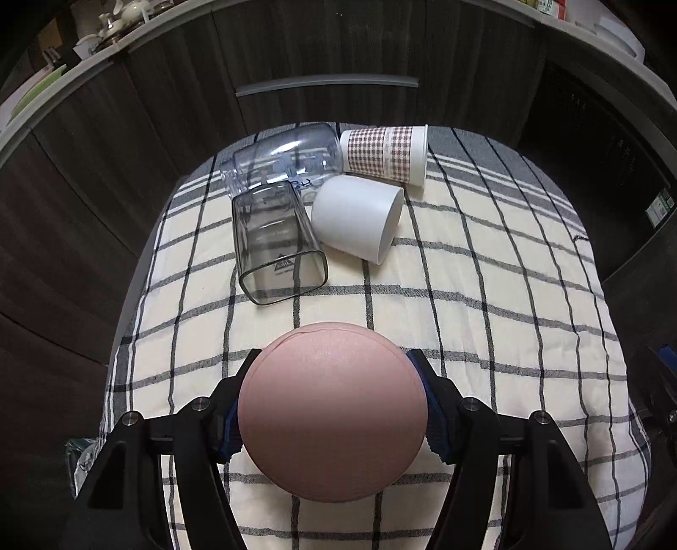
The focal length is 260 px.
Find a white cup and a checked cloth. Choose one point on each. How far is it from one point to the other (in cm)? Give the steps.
White cup: pixel (356, 213), depth ≈ 18.9 cm
Checked cloth: pixel (487, 281), depth ≈ 22.1 cm
Gap in the image plane ≈ 14.1 cm
Depth gap = 22.1 − 18.9 = 3.2 cm
Total distance = √(gap in the image plane² + depth gap²) = √(14.1² + 3.2²) = 14.5 cm
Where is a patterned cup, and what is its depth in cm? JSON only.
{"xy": [393, 153], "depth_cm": 23.5}
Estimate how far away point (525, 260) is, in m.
0.23
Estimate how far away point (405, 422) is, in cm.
7.1
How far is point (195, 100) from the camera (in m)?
0.65
